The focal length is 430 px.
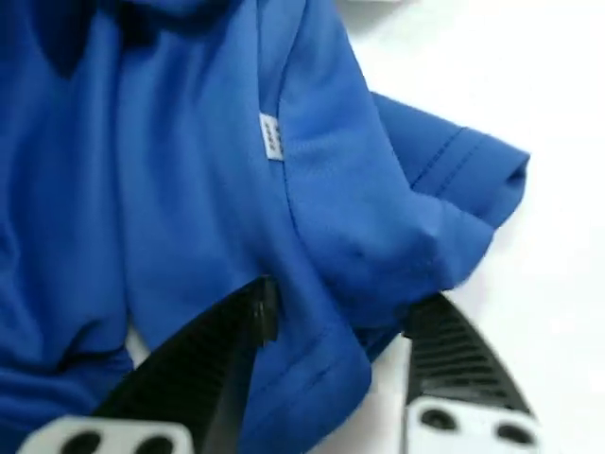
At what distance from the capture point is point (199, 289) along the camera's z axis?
0.143 meters

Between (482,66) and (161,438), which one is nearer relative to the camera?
(161,438)

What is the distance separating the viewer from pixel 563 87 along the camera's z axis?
15.0cm

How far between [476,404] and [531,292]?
76 millimetres

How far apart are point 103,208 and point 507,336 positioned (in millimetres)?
148

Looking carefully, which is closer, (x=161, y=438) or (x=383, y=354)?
(x=161, y=438)

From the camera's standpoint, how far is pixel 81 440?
71mm

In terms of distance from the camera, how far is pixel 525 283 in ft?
0.465

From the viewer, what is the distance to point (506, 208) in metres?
0.137

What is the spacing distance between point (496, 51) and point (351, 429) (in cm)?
14.4

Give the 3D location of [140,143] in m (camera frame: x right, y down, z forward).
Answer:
(-0.062, -0.032, 0.164)

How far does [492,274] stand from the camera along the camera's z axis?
5.68 inches

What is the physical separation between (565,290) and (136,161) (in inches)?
6.19

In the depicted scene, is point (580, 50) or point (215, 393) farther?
point (580, 50)

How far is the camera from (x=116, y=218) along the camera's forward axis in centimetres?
15.9

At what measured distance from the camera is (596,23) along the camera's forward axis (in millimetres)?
151

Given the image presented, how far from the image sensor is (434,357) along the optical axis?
0.093 m

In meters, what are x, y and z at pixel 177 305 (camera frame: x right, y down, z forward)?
(-0.042, 0.027, 0.145)

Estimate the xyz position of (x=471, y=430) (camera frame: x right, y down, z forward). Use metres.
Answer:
(0.028, 0.034, 0.072)

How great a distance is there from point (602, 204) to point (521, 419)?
98 millimetres

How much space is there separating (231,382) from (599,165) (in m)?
0.137
